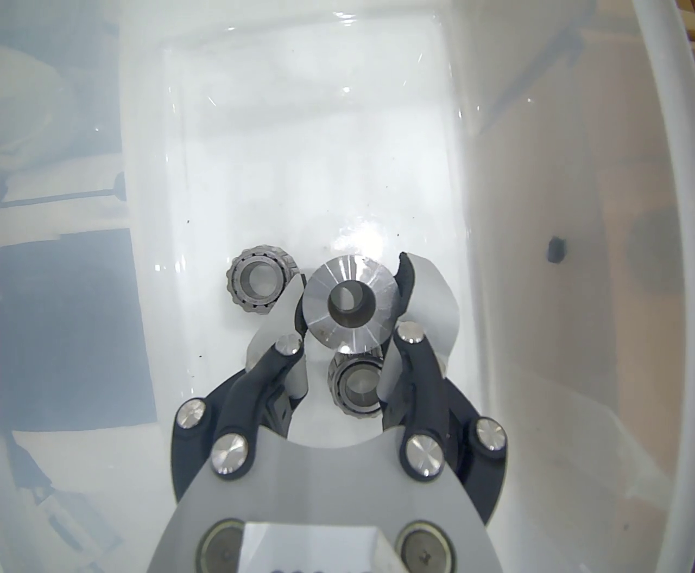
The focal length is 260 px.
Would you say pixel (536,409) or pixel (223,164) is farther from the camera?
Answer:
pixel (223,164)
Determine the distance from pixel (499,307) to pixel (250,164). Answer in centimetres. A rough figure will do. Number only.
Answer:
16
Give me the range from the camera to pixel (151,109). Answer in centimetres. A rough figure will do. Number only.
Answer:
15
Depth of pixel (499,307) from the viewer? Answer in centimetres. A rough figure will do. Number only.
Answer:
14
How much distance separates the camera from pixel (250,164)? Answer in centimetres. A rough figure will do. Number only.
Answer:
15
